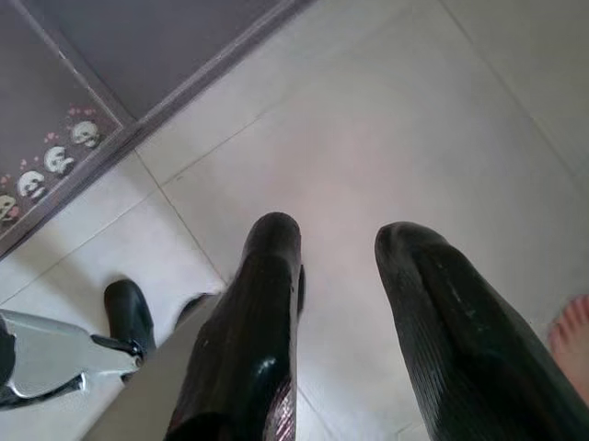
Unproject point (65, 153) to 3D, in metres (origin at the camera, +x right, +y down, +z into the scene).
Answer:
(-0.401, -0.104, 0.647)

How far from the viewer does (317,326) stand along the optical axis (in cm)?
62.8

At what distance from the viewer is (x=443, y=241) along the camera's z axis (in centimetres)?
7.9

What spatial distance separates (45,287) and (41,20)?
0.469 meters

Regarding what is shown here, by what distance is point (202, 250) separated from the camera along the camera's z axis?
63.9cm

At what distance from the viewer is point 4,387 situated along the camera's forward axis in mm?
332

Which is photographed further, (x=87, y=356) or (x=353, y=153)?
(x=353, y=153)

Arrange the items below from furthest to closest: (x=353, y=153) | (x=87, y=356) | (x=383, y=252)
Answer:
(x=353, y=153), (x=87, y=356), (x=383, y=252)

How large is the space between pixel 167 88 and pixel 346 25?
325 mm

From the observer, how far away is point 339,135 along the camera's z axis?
62.9 cm

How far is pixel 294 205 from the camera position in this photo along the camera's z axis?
63.1 cm

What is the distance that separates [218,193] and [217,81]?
194 millimetres

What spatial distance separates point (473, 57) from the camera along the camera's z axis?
2.049 ft

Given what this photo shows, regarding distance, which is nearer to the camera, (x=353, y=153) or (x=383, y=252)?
(x=383, y=252)

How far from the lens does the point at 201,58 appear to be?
643mm

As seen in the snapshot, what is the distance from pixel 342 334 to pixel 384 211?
0.718 ft

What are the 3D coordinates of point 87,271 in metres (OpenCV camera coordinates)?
(-0.364, 0.102, 0.649)

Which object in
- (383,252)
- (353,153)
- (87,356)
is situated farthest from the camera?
(353,153)

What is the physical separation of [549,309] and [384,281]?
657 millimetres

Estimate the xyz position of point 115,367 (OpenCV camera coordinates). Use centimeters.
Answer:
(-23.0, 19.8, 47.2)

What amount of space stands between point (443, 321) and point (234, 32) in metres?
0.680

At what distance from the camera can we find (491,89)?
621 millimetres
